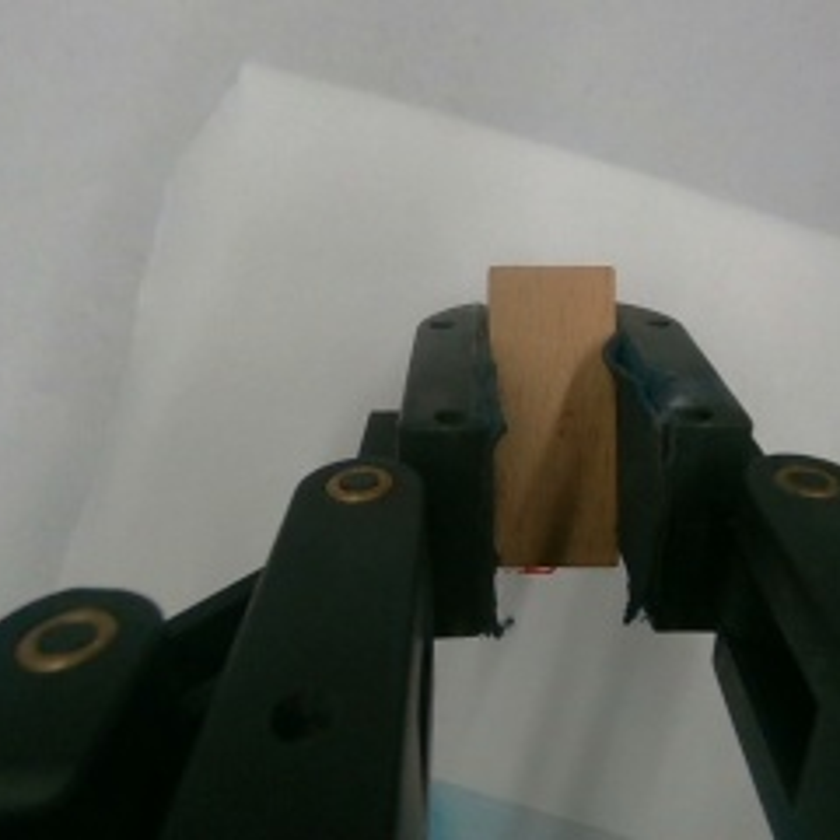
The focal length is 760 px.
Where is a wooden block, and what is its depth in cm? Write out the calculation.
Position in the image: (551, 306)
Edge pixels: (551, 267), (554, 564)
Apparent span = sqrt((554 - 551)^2 + (564 - 267)^2) = 297 px
Actual span ≈ 4.0 cm
Distance = focal length * actual span / apparent span = 760 * 4.0 / 297 = 10.2 cm
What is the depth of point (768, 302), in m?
0.135
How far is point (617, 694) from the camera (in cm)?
12.7
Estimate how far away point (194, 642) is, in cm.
6.9
